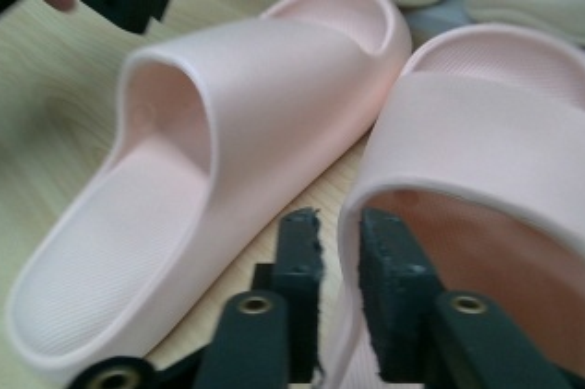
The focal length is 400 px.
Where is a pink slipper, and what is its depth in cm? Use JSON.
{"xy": [253, 96], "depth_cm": 16.0}
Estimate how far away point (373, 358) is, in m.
0.166
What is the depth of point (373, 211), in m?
0.105
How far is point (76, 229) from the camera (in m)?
0.197
